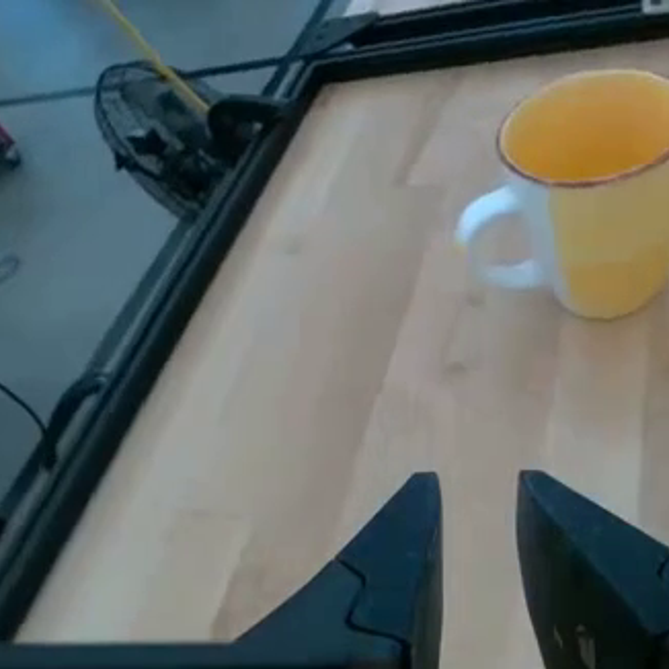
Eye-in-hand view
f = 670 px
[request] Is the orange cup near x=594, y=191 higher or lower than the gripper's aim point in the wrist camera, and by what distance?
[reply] 1.3 inches up
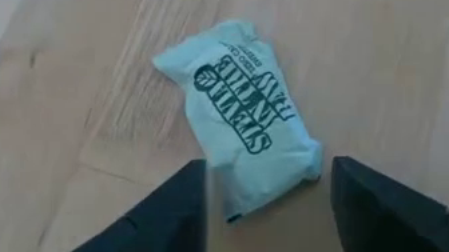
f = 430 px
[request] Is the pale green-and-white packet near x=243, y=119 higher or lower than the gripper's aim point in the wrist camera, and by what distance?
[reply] 0.4 inches up
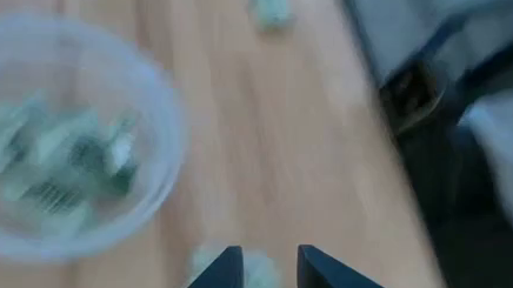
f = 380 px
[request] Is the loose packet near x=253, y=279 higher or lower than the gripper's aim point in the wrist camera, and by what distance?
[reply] 2.2 inches down
